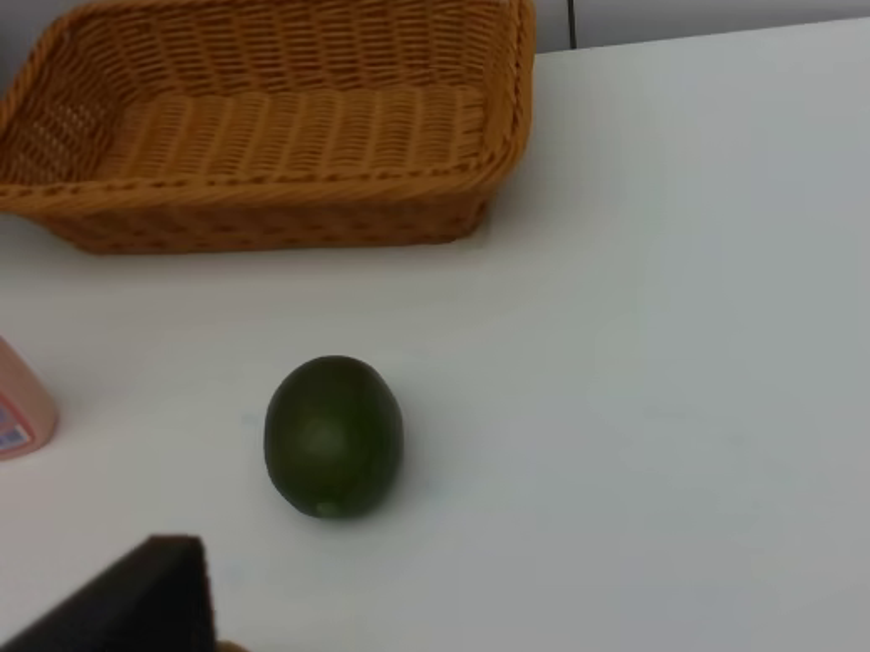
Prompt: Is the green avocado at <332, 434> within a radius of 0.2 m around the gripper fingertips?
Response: no

